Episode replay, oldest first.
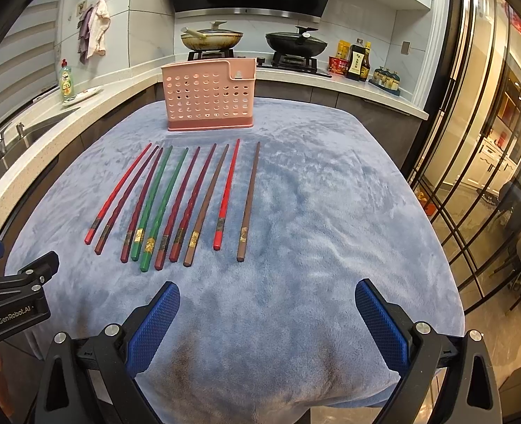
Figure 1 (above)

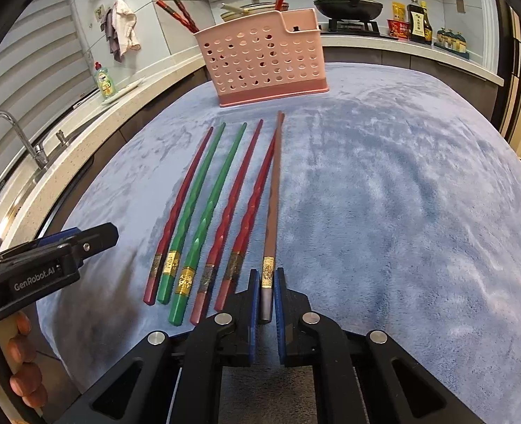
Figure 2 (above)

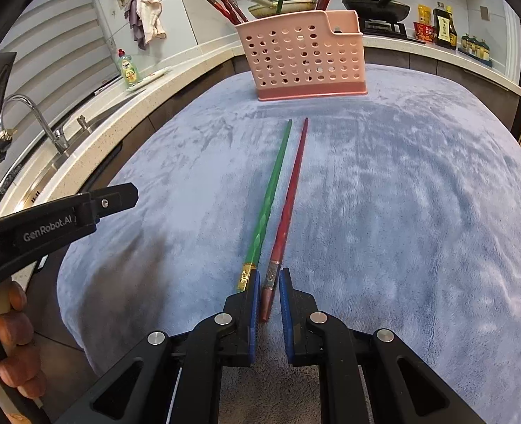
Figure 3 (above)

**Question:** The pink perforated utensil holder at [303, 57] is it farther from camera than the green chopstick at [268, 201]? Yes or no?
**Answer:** yes

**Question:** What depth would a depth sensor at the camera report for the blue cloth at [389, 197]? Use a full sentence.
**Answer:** The photo places the blue cloth at [389, 197] at a depth of 15.1 cm.

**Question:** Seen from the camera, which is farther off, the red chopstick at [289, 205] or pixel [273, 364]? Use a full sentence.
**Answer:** Comparing the red chopstick at [289, 205] with pixel [273, 364], the object at greater depth is the red chopstick at [289, 205].

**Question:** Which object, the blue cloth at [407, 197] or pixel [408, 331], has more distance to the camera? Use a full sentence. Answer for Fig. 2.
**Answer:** Seen from the camera, of the blue cloth at [407, 197] and pixel [408, 331] the further one is the blue cloth at [407, 197].

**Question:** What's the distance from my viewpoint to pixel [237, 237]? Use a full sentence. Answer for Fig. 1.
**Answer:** As far as I can tell, pixel [237, 237] is 22.5 cm from the camera.

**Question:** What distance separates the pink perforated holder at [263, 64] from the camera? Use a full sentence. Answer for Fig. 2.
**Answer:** From the lens, the pink perforated holder at [263, 64] is about 27.2 cm away.

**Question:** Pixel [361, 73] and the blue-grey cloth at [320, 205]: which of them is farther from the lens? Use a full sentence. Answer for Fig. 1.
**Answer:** Out of pixel [361, 73] and the blue-grey cloth at [320, 205], the one further from the camera is pixel [361, 73].

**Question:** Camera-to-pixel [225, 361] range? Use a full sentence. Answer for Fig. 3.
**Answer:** The estimated depth of pixel [225, 361] from the camera is 6.3 cm.

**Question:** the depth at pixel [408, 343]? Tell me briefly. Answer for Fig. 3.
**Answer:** Pixel [408, 343] is at a depth of 8.4 cm.

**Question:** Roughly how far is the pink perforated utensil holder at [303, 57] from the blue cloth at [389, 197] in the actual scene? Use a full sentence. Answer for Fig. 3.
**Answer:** The segment joining the pink perforated utensil holder at [303, 57] and the blue cloth at [389, 197] has a length of 24.3 cm.

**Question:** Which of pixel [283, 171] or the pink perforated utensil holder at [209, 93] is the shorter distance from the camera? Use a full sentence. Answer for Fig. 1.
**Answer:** Between pixel [283, 171] and the pink perforated utensil holder at [209, 93], the one closer to the camera is pixel [283, 171].

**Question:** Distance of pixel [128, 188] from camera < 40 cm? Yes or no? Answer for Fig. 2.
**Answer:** yes

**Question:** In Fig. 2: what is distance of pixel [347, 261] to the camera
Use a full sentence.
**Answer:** Relative to the camera, pixel [347, 261] sits at a depth of 11.7 cm.

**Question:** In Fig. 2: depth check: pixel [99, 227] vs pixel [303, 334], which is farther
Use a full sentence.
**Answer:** Seen from the camera, of pixel [99, 227] and pixel [303, 334] the further one is pixel [99, 227].

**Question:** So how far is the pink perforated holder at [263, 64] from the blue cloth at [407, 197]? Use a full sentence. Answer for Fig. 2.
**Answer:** Going straight from the pink perforated holder at [263, 64] to the blue cloth at [407, 197] covers 27.2 cm.

